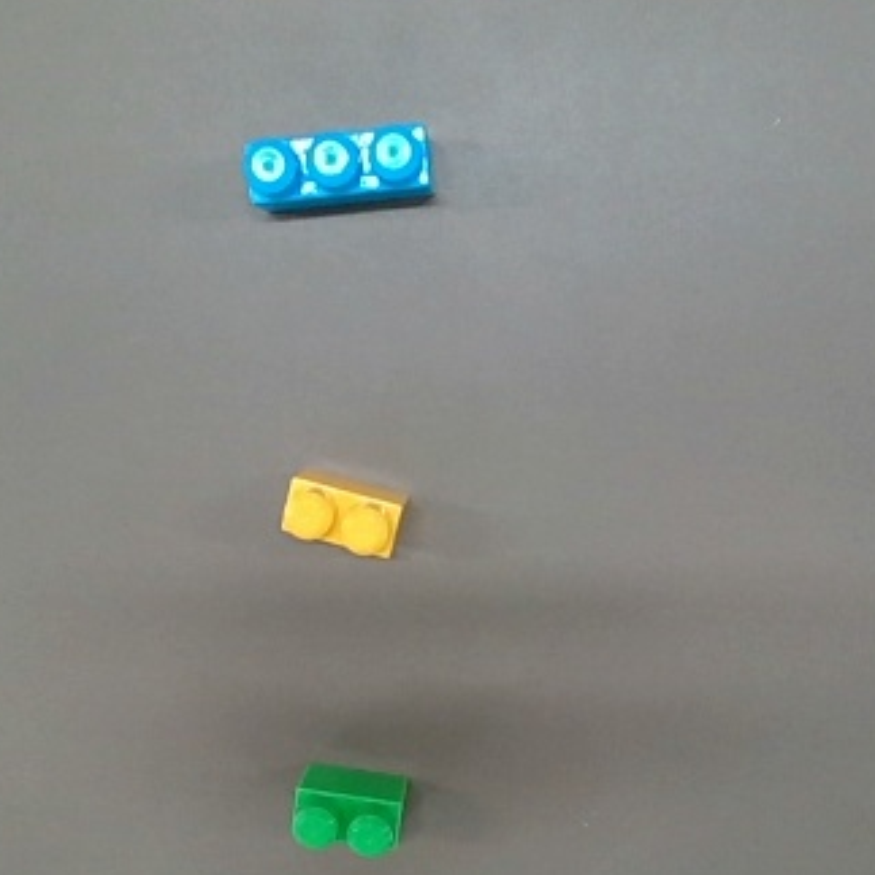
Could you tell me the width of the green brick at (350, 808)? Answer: 4.5 centimeters
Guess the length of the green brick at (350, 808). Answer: 6.5 centimeters
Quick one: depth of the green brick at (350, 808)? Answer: 60.7 centimeters
